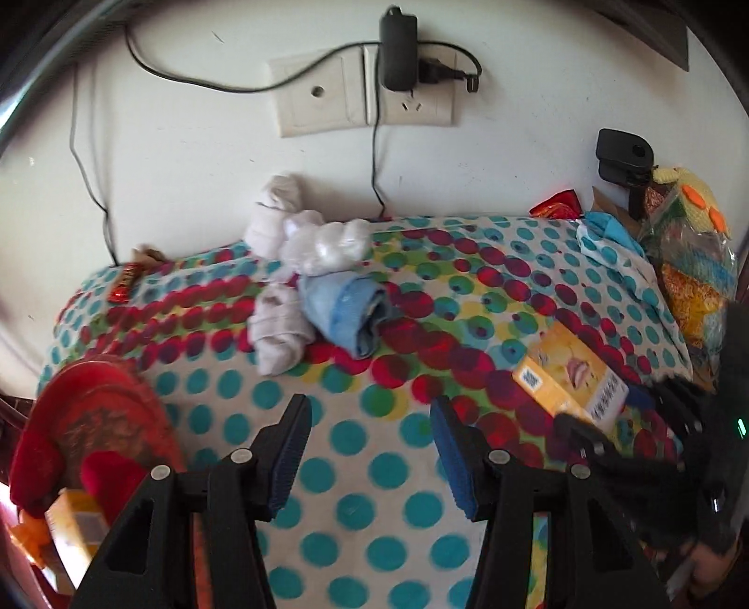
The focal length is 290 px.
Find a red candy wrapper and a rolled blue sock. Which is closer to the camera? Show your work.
Red candy wrapper: at (124, 286), depth ≈ 27.4 cm
Rolled blue sock: at (347, 314), depth ≈ 18.7 cm
Compare the depths: 18.7 < 27.4
Closer: rolled blue sock
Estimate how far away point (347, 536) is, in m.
0.141
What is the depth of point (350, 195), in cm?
30.2
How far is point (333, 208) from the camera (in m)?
0.312
